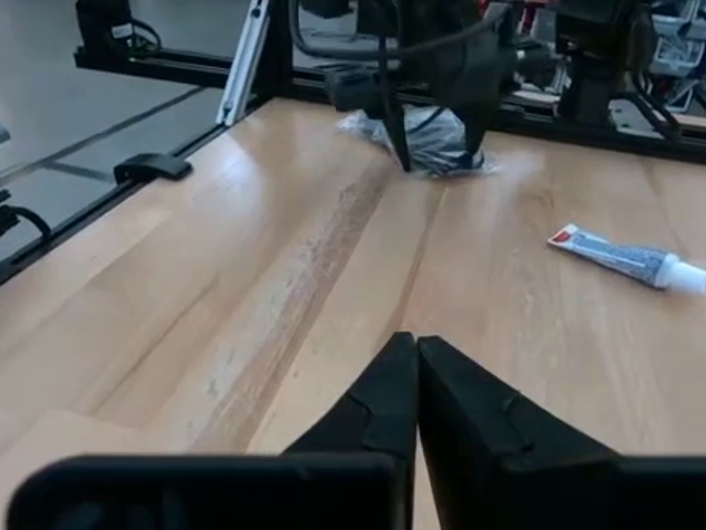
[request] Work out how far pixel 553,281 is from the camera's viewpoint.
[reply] Somewhere near 33.2 centimetres.
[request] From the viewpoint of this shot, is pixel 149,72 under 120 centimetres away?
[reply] yes
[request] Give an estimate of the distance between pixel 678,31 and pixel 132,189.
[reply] Just about 188.6 centimetres.
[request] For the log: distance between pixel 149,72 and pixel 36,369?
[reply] They're about 50.9 centimetres apart.
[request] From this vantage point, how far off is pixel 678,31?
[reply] Close to 163.5 centimetres.
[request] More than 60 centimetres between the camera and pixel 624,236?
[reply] no
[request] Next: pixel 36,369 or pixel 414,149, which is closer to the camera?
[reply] It's pixel 36,369.
